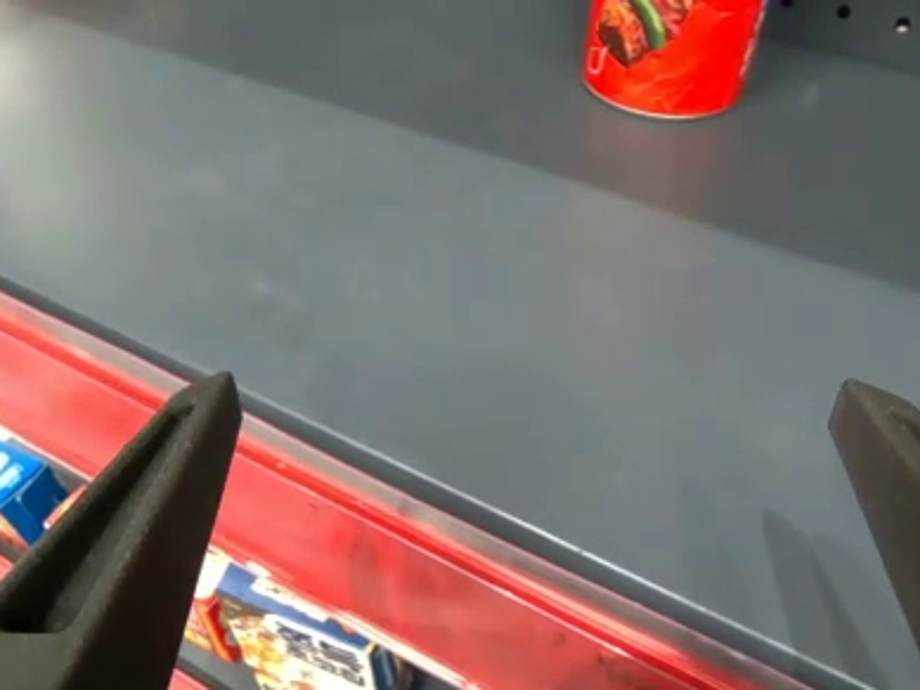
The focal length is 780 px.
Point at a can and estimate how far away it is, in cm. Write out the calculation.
Location: (665, 46)
Endpoints: (585, 59), (750, 59)
Span in the image = 750 − 585 = 165 px
Physical span ≈ 6.1 cm
Depth = focal length × physical span ÷ span in the image = 780 × 6.1 ÷ 165 = 28.8 cm
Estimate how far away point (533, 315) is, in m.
0.215
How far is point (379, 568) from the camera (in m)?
0.183
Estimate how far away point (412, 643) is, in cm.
19.3
